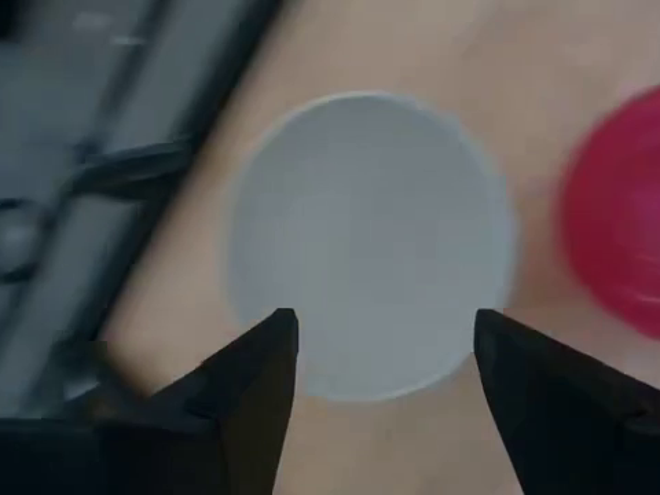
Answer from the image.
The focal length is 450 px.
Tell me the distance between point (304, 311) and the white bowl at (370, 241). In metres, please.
Somewhere around 0.061 m.
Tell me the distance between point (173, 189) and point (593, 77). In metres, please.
Somewhere around 0.285 m.
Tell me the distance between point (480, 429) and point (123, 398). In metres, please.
Somewhere around 0.255 m.
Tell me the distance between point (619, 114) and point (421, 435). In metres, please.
Somewhere around 0.204 m.
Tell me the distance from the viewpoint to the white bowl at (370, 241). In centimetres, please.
About 28.5 cm from the camera.
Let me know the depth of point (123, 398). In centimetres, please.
Point (123, 398) sits about 33.6 cm away.
